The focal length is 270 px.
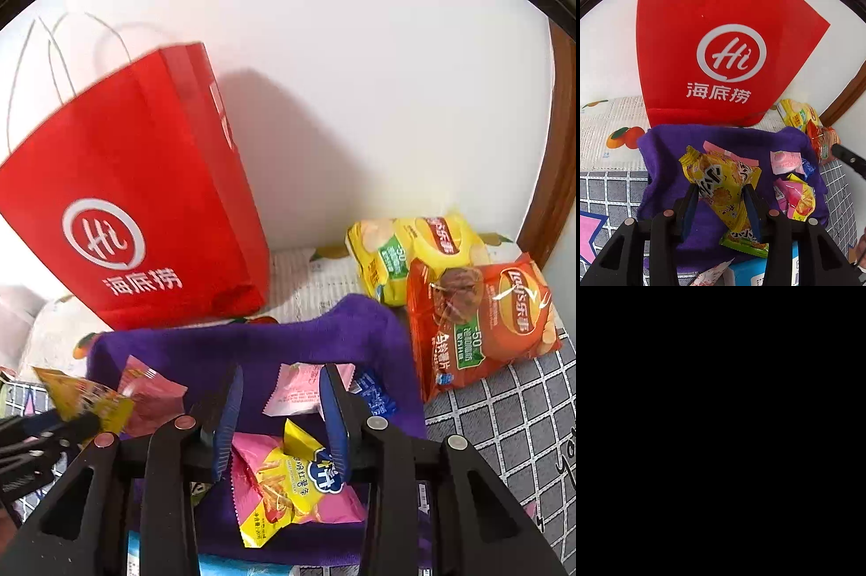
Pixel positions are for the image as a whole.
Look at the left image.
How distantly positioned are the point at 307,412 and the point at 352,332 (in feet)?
0.262

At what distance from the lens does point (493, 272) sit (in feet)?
0.668

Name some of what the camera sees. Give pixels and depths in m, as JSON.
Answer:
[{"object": "purple cloth", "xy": [205, 350], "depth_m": 0.261}, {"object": "pink sachet", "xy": [305, 388], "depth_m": 0.215}]

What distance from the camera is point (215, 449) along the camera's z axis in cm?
6.4

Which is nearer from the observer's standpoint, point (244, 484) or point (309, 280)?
point (244, 484)

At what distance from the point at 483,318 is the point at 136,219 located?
29.9cm

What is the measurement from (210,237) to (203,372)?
0.456ft

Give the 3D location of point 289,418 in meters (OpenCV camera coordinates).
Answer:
(0.002, 0.113, 0.217)

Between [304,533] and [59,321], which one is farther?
[59,321]

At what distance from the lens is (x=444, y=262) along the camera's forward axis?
0.830ft

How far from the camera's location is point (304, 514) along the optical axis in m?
0.129

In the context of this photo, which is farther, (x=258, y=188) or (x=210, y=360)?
(x=258, y=188)

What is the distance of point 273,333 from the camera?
251mm

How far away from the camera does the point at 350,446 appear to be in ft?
0.218

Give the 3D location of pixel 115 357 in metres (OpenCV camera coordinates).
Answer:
(-0.205, 0.080, 0.270)

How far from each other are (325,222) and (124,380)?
299 millimetres

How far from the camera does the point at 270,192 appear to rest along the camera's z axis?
0.313 m

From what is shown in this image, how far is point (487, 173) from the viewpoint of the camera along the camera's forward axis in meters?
0.288
